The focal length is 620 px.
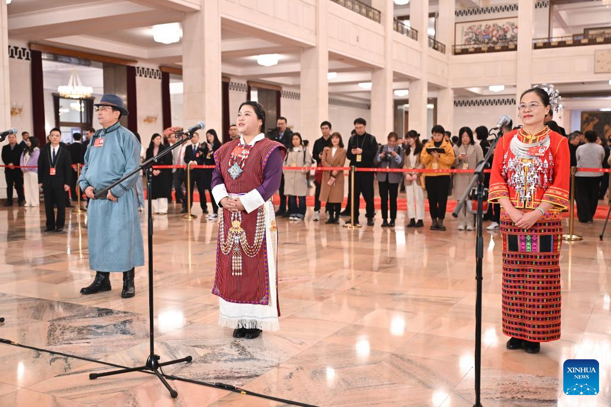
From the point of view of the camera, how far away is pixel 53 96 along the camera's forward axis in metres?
21.8

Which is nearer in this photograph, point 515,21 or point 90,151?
point 90,151

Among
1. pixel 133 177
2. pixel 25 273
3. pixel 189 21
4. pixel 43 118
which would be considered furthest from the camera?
pixel 43 118

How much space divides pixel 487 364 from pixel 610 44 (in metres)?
21.1

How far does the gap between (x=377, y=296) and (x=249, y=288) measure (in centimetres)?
161

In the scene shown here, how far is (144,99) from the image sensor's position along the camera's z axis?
19188 millimetres

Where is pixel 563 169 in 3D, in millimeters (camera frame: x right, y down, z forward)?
(1488, -194, 3553)

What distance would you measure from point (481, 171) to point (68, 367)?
97.2 inches

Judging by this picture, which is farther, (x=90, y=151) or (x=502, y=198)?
(x=90, y=151)

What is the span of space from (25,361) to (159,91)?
17067 millimetres

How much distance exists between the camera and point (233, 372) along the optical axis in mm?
3367

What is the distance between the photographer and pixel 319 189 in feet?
35.1

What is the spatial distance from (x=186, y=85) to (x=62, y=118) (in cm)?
1201

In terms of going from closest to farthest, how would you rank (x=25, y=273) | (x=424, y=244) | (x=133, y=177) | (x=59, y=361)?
(x=59, y=361)
(x=133, y=177)
(x=25, y=273)
(x=424, y=244)

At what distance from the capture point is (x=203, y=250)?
7.36 m

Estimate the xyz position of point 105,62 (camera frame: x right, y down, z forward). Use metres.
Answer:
(-5.78, -4.09, 17.84)

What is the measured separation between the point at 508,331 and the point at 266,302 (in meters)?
1.48

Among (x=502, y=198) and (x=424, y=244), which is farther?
(x=424, y=244)

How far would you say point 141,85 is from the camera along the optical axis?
19016 mm

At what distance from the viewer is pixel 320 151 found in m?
10.5

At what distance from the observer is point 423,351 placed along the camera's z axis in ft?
12.1

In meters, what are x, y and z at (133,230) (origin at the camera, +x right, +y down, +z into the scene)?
(-1.43, 0.22, 5.12)

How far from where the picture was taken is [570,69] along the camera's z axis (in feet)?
72.0
